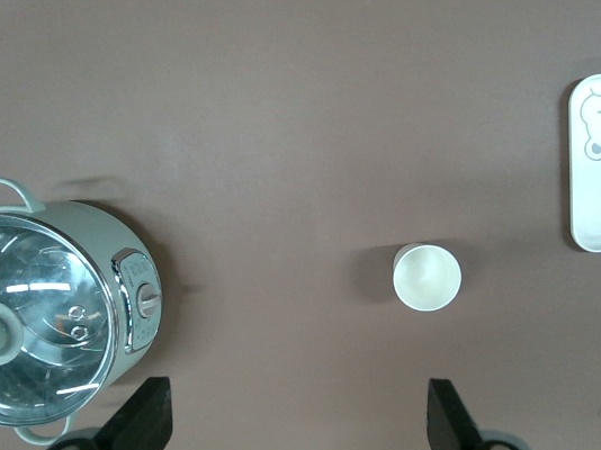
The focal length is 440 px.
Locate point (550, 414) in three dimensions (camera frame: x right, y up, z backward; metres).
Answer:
(0.350, -0.265, -0.578)

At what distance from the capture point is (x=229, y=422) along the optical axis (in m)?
0.627

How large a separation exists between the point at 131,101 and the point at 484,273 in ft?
1.702

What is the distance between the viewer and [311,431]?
61.6 cm

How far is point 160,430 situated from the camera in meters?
0.146

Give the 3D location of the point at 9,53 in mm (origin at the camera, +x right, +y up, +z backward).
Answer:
(-379, 224, -595)

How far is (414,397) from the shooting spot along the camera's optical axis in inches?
23.42

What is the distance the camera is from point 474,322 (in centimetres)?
57.4

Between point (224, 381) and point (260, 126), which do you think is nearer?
point (260, 126)

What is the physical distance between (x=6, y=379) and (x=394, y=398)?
483mm

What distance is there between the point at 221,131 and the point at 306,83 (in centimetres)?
12.7

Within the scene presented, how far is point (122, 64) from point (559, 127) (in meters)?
0.568

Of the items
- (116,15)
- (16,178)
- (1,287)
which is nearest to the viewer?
(1,287)

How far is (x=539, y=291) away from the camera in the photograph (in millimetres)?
561

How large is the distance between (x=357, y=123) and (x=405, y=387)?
0.367 metres

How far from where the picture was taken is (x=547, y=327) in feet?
1.854

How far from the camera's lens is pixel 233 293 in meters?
0.604

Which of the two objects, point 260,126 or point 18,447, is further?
point 18,447

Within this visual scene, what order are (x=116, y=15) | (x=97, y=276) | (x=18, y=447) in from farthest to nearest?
1. (x=18, y=447)
2. (x=116, y=15)
3. (x=97, y=276)

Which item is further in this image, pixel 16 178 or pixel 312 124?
pixel 16 178

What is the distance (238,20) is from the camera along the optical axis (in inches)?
22.10

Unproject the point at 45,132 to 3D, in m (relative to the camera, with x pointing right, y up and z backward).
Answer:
(-0.340, 0.124, -0.603)

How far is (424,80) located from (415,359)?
371mm
